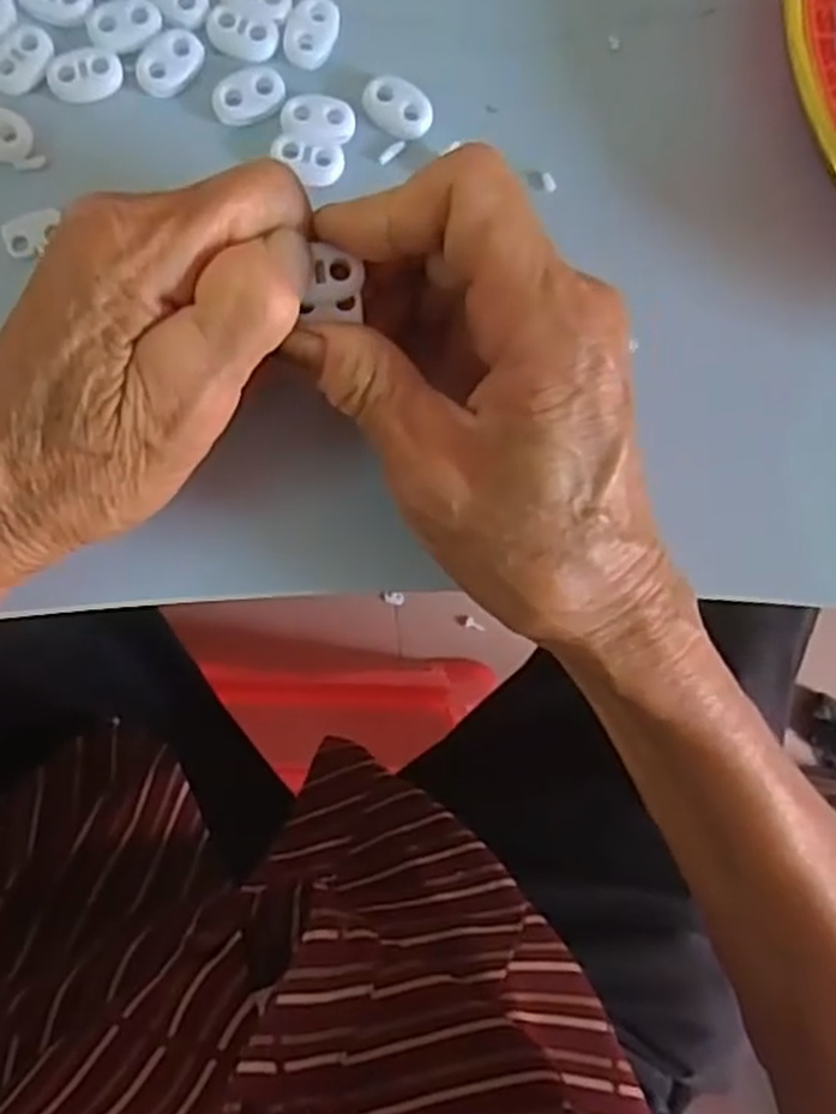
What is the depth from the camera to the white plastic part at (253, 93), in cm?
27.5
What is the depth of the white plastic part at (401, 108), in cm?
27.7
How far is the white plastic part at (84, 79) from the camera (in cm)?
27.2
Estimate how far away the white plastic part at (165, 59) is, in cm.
27.4
